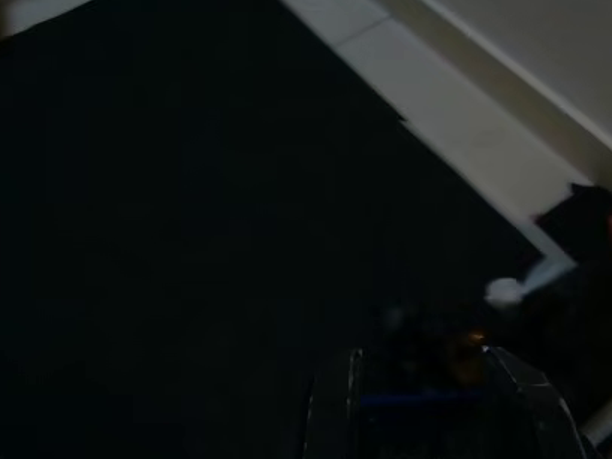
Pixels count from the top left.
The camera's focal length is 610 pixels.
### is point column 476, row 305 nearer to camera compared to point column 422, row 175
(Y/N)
Y.

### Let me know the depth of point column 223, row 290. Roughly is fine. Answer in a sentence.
From the viewpoint of this photo, point column 223, row 290 is 91 cm away.

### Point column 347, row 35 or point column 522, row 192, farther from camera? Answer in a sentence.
When point column 347, row 35 and point column 522, row 192 are compared by camera distance, the farther is point column 347, row 35.

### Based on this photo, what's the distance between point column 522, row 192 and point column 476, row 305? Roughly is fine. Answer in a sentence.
Taking depth into account, point column 522, row 192 and point column 476, row 305 are 22 cm apart.

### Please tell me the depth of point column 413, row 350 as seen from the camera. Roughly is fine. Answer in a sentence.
The camera is separated from point column 413, row 350 by 77 cm.

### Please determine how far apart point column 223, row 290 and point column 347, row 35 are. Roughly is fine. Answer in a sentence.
Taking depth into account, point column 223, row 290 and point column 347, row 35 are 55 cm apart.

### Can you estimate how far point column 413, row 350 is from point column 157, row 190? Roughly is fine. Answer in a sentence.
The 3D distance between point column 157, row 190 and point column 413, row 350 comes to 50 cm.

